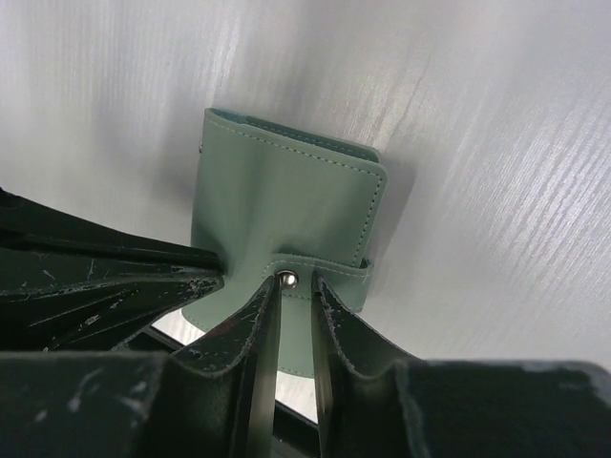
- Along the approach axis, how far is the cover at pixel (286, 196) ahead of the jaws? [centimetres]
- Looks like 2.1 centimetres.
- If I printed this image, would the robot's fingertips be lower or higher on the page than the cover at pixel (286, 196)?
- The robot's fingertips are lower in the image.
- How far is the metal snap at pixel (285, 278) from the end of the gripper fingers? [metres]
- Estimated at 0.005 metres.
